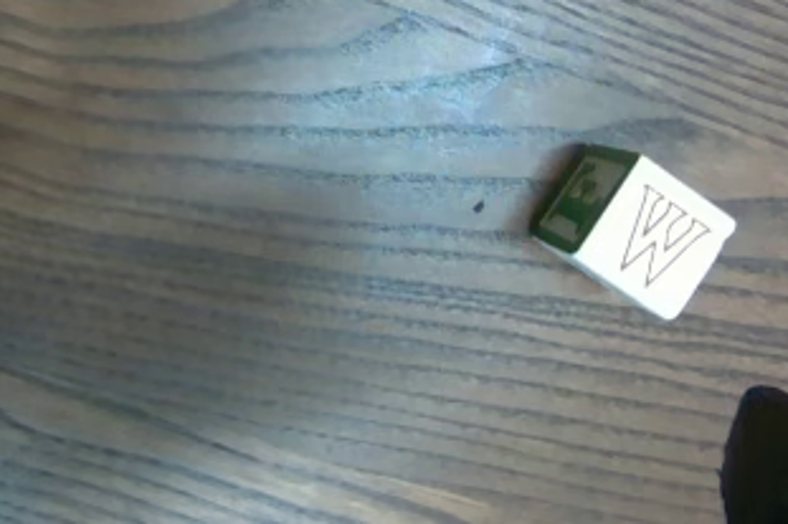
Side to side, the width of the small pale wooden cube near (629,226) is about 4.0cm.
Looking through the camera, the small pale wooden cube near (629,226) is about 19.5cm away.
